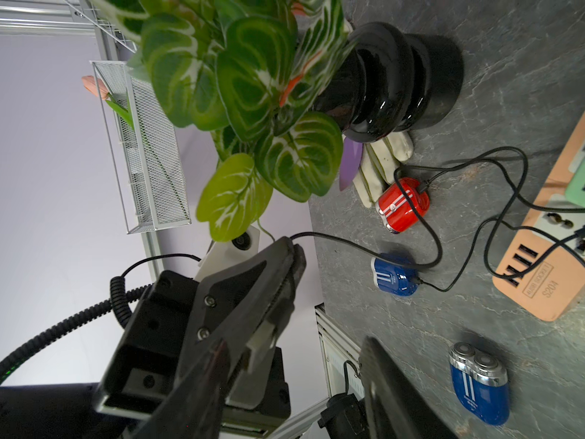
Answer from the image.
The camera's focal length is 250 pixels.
Prompt: Say how far the tool tip is from the glossy black pot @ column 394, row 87.
Response: Approximately 21.9 cm.

Prompt: left or right of the gripper, the blue shaver @ column 479, row 374?
Response: Going by the photo, right.

Prompt: in gripper-cam coordinates, is the blue shaver @ column 479, row 374 an up move or a down move?
Response: Down.

Prompt: How much approach distance remains between the fingertips and the blue shaver @ column 479, row 374?
Response: About 10.2 cm.

